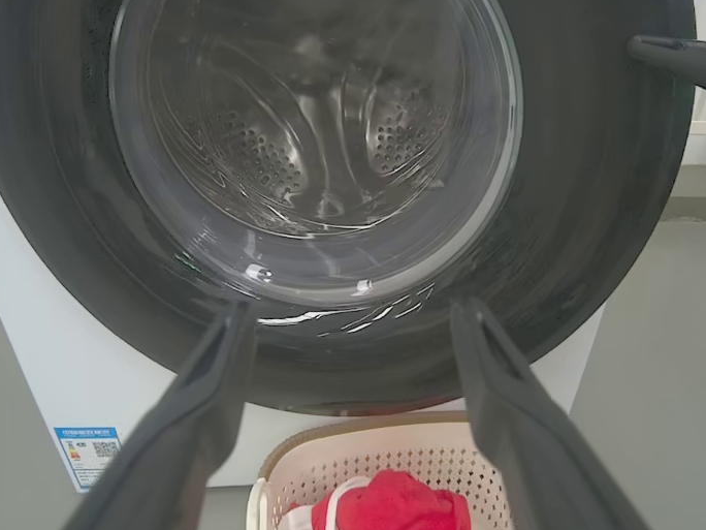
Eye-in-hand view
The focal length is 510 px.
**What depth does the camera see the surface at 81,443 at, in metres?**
Roughly 0.578 m.

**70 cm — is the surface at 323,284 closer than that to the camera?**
yes

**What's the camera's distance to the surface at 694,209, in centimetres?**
132.0 cm or so.

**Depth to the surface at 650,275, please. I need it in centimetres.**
Its depth is about 107.2 cm.

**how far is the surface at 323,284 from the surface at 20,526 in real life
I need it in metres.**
It comes to 0.494 m.

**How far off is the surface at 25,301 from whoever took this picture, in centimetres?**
It's about 46.9 cm away.

